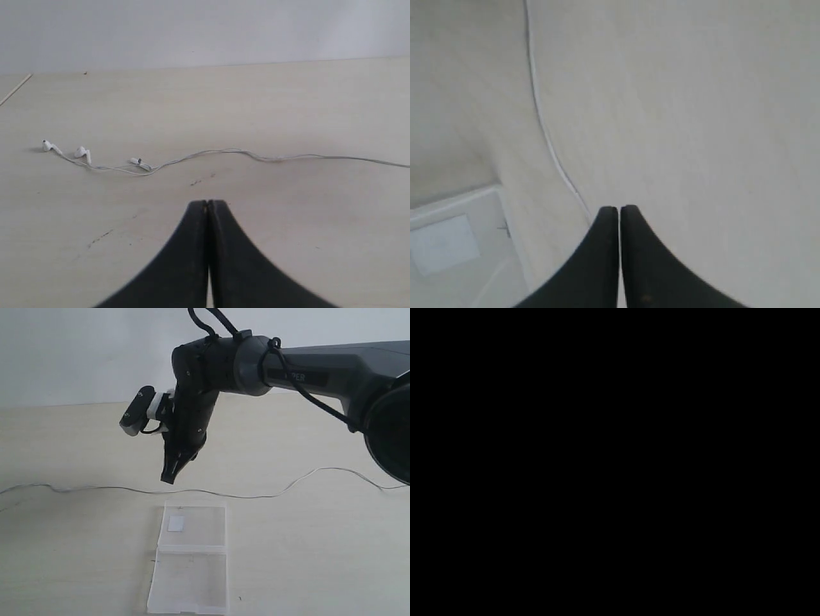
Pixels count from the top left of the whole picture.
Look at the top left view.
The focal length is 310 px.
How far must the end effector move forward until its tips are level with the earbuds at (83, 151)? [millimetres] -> 317 mm
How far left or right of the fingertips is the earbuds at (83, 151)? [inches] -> 6.9 in to the left
